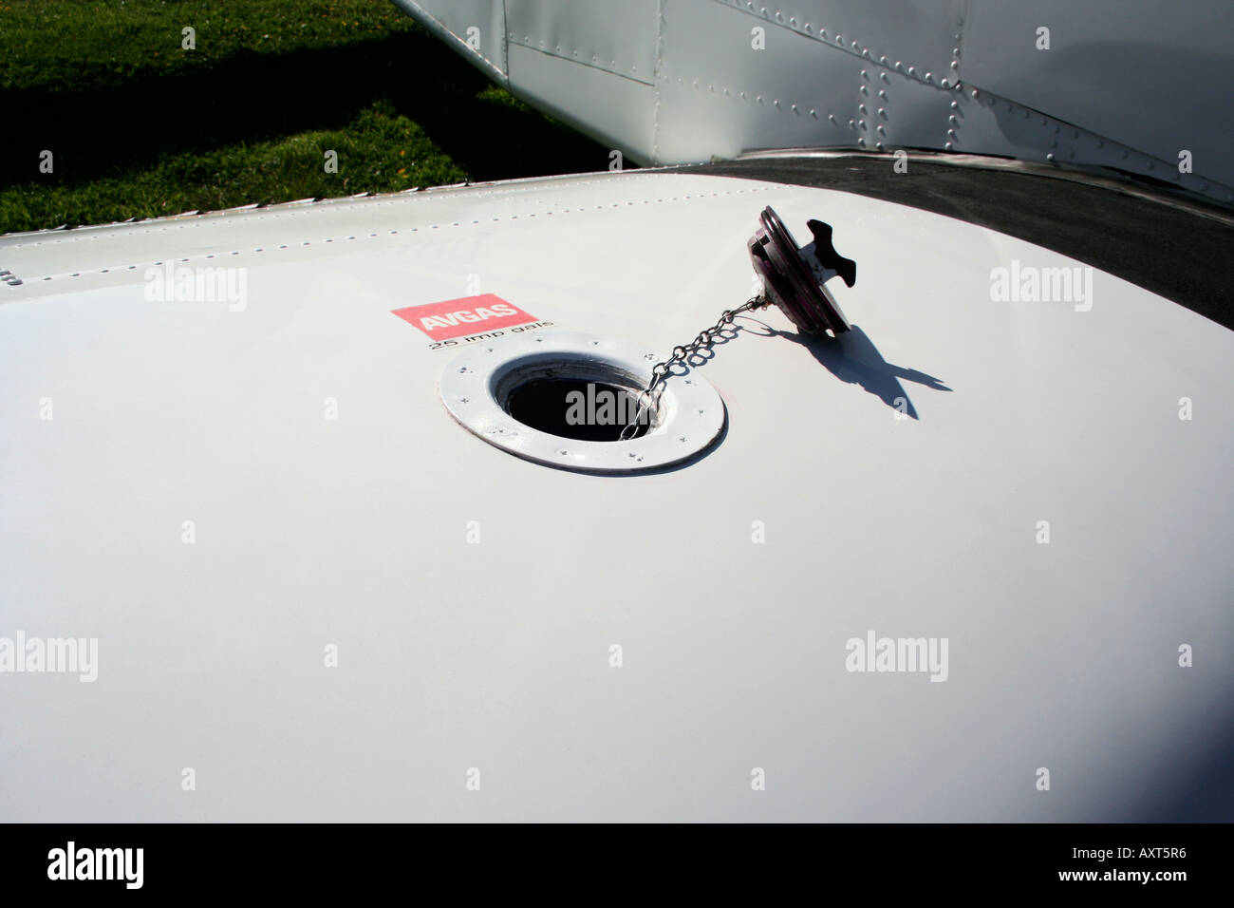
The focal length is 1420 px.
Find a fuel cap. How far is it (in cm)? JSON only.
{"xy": [801, 274], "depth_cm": 83.4}
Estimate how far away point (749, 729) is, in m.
0.61
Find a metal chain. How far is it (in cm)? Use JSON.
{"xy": [680, 357], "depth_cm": 82.7}
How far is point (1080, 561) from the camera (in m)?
0.70
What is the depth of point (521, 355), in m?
0.81
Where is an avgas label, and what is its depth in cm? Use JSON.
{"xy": [467, 317], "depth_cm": 85.2}
